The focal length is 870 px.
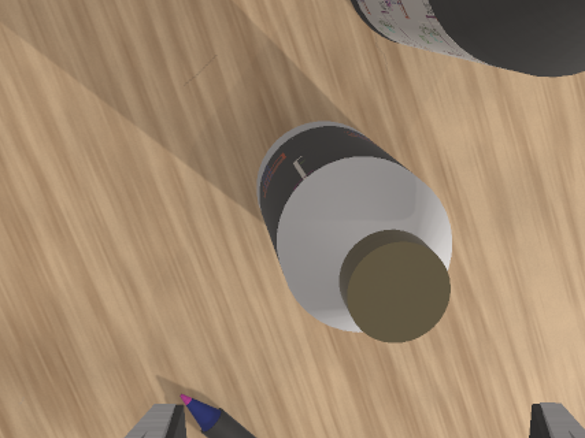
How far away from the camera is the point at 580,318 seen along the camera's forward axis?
16.12 inches

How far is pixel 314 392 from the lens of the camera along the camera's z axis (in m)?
0.40

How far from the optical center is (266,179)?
0.34 metres

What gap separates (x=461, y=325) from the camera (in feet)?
1.32

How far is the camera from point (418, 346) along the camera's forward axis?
403 mm

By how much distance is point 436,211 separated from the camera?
0.28m

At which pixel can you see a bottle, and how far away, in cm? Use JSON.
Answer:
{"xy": [355, 233], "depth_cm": 25.8}

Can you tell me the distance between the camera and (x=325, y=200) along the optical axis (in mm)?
271

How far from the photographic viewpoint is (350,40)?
363 millimetres
